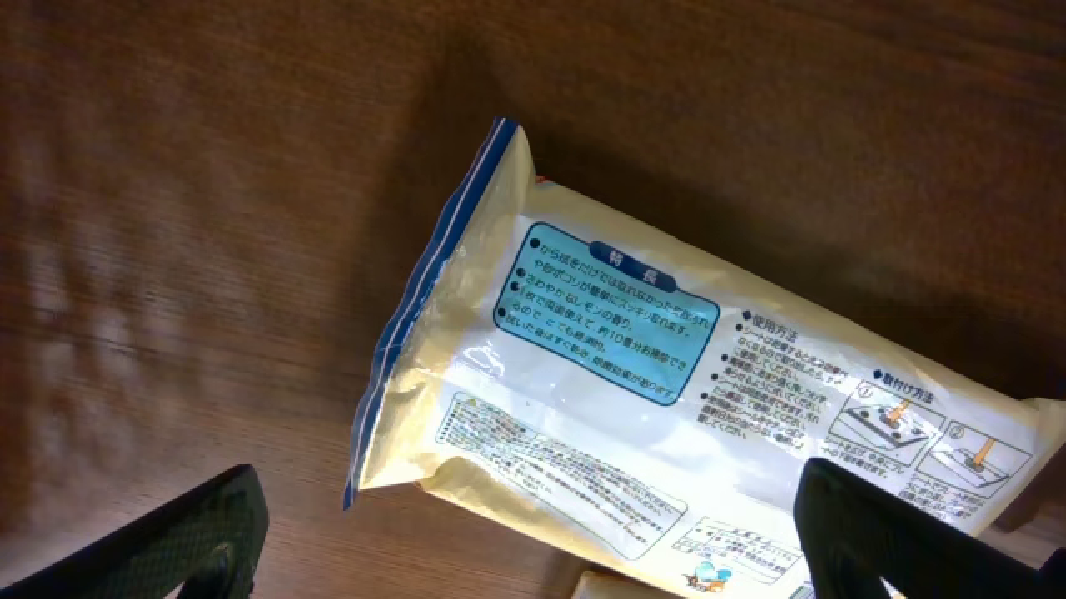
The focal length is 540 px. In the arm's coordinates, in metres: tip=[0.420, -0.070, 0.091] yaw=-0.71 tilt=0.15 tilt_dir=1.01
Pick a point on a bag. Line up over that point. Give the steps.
Bag: at (612, 390)
Where the gripper would land: (536, 347)
Offset right in the image: about 0.022 m
Offset up in the image: about -0.013 m
Image right, in the arm's axes = (cos(yaw), sin(yaw)) = (cos(-0.71), sin(-0.71)) = (0.758, -0.652)
Image up, in the arm's axes = (-sin(yaw), cos(yaw)) = (0.652, 0.758)
Move = offset right * image right + offset up * image up = 0.022 * (0.758, -0.652) + (-0.013) * (0.652, 0.758) = (0.008, -0.024) m
Target = tip + move = (0.420, -0.070) + (0.008, -0.024) = (0.428, -0.094) m
Length of the move = sqrt(0.008^2 + (-0.024)^2) = 0.025 m
Lined up before moving (within 0.02 m)? 0.025 >= 0.02, so no
